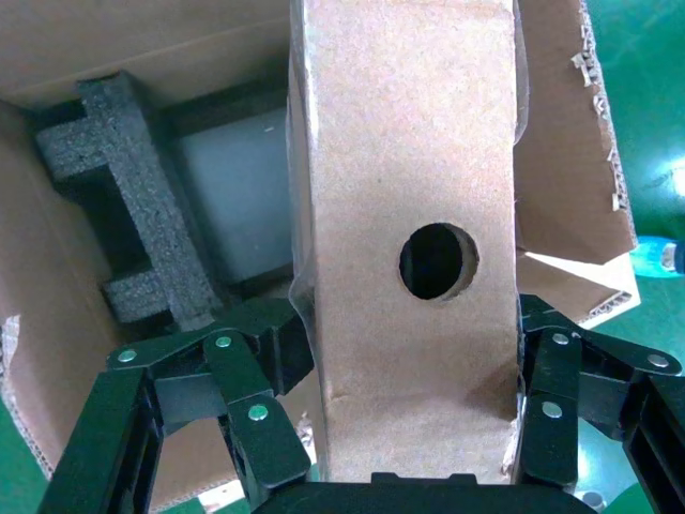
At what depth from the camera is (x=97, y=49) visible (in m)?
0.351

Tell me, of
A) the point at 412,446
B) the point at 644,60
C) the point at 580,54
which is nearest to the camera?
the point at 412,446

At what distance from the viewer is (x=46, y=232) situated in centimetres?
37.8

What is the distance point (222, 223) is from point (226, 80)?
0.491 ft

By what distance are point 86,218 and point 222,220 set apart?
0.130 meters

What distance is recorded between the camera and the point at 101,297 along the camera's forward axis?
42.7 centimetres

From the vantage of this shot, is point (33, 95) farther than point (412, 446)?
Yes

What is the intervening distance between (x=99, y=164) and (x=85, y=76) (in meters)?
0.069

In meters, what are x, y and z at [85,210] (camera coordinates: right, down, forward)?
(-0.249, -0.045, 0.470)

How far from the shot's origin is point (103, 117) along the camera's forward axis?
396mm

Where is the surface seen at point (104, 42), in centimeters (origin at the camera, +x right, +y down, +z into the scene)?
(-16.8, -15.2, 34.3)

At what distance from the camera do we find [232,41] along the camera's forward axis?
1.332 feet

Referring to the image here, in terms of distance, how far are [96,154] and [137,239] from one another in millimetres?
135

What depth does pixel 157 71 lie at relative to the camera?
0.415 metres

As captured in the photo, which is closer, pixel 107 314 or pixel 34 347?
pixel 34 347

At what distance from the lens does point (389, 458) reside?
11.5 cm

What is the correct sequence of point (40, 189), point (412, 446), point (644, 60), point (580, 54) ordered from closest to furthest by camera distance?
point (412, 446) < point (580, 54) < point (40, 189) < point (644, 60)

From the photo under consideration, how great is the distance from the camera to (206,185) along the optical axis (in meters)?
0.518

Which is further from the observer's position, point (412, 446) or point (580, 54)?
point (580, 54)

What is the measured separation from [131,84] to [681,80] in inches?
31.12

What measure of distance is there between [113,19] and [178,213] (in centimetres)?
15.4

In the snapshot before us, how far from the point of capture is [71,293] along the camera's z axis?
373 mm

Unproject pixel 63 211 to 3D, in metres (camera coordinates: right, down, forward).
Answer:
(-0.244, -0.040, 0.424)
